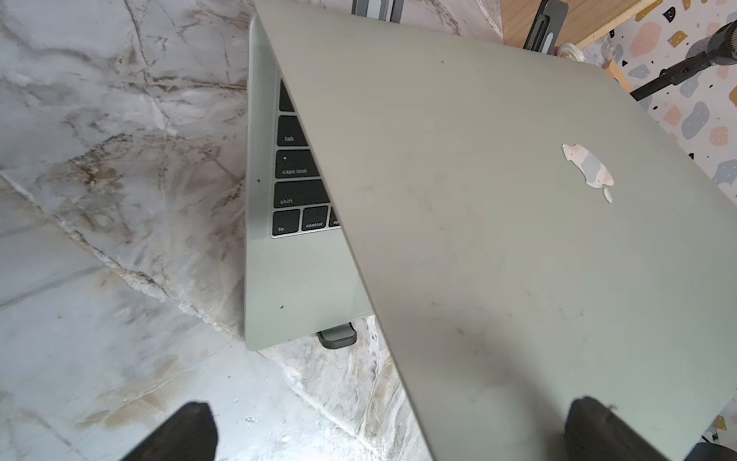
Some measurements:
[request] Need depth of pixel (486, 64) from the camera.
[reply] 215 mm
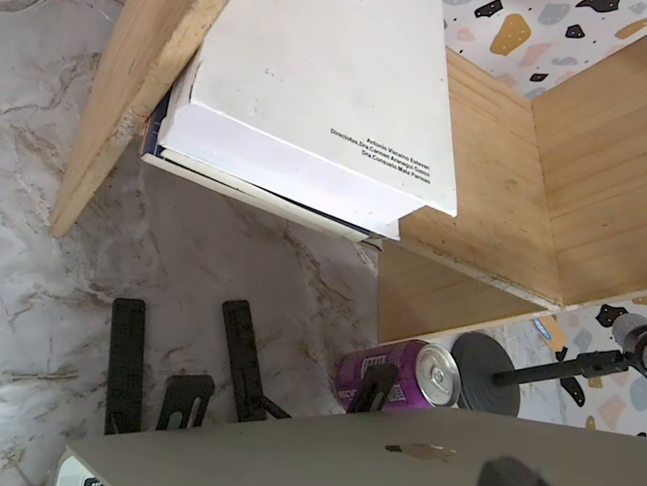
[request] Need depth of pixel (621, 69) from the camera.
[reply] 480 mm
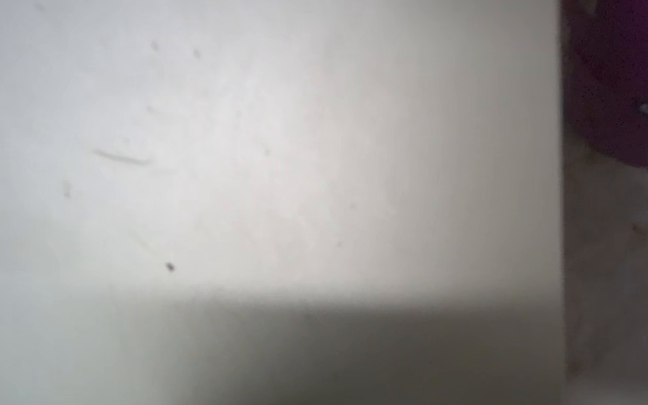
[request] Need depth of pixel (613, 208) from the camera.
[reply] 148 mm
